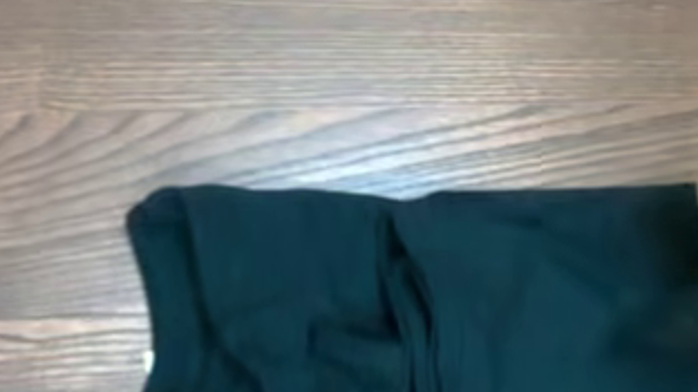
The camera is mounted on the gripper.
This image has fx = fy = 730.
Q: Check if point [696, 70] is closer to camera than point [70, 113]. Answer in JSON.
A: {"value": false}
Q: Say the depth of point [638, 75]. Use centimetres. Round it. Answer in JSON.
A: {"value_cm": 53}
Q: Estimate how far from the lens point [175, 200] is. Use centimetres. Round it. Answer in JSON.
A: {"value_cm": 44}
Q: How far from the camera would you say point [397, 79] is, in centimetres? Round it. Answer in JSON.
A: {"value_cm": 50}
